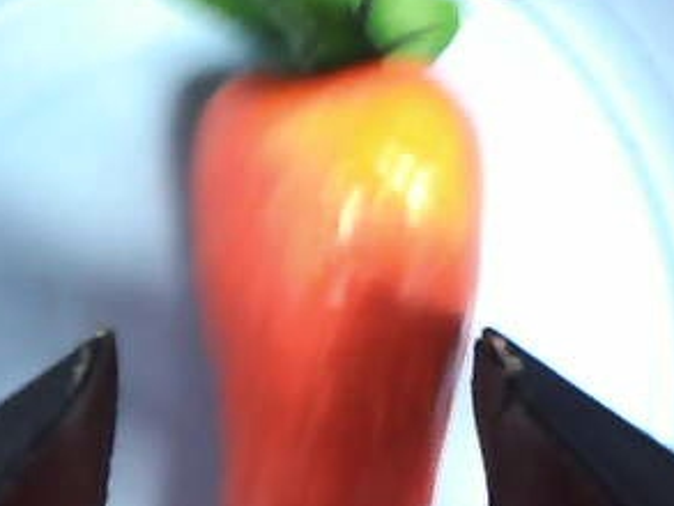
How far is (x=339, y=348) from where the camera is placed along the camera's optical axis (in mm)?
150

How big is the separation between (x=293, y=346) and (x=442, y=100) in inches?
1.71

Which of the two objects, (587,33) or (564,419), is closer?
(564,419)

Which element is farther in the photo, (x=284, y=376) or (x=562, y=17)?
(x=562, y=17)

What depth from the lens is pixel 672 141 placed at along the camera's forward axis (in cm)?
19.1

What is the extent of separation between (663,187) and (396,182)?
0.224ft

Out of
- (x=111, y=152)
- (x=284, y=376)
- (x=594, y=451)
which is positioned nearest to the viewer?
(x=594, y=451)

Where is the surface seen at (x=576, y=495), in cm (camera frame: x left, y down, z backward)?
(-2.1, 2.1, -9.5)

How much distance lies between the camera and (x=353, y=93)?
6.08 inches

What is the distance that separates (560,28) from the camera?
189mm

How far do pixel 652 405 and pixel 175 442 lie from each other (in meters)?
0.086

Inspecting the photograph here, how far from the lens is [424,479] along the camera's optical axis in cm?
9.5

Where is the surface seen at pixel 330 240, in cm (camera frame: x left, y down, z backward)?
(0.1, -0.2, -14.9)

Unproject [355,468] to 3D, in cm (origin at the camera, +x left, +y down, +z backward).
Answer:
(-0.2, 1.9, -9.7)

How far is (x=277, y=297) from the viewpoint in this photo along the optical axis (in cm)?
15.2

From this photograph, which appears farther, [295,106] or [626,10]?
[626,10]

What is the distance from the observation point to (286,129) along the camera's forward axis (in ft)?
0.503

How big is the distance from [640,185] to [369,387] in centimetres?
7.5

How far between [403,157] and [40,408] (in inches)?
2.65

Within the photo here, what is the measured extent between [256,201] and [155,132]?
0.040 metres

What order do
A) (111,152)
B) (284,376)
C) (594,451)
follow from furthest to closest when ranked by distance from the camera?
(111,152)
(284,376)
(594,451)

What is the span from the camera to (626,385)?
0.196 m

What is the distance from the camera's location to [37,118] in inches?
7.02
